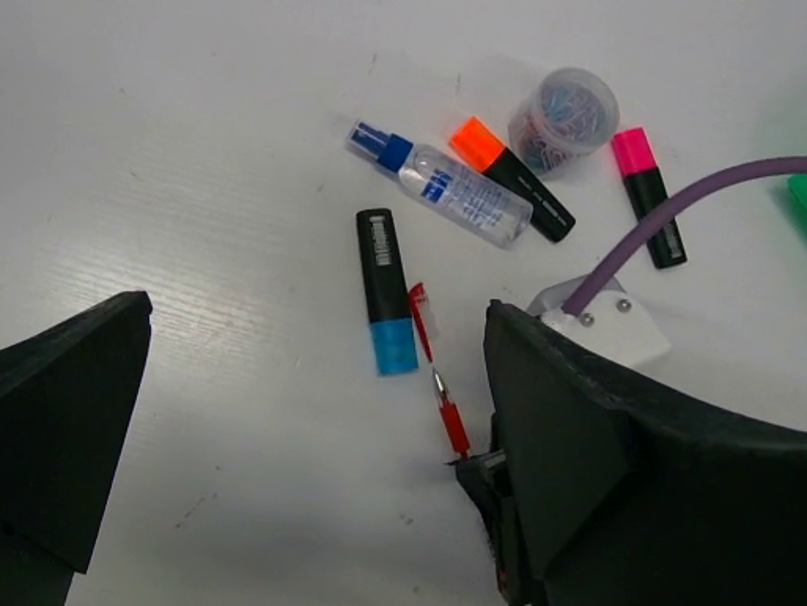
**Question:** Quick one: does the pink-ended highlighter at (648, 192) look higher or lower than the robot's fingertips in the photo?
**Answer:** higher

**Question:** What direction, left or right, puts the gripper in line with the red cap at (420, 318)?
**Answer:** right

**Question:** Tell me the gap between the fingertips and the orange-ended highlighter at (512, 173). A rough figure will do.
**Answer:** ~31cm

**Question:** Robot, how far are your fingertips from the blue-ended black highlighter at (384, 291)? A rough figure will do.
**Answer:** ~24cm

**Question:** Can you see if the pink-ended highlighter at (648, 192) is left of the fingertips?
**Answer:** nope

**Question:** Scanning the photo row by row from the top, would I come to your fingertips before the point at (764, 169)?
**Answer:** nope

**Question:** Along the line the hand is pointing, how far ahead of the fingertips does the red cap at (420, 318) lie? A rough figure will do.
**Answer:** ~13cm

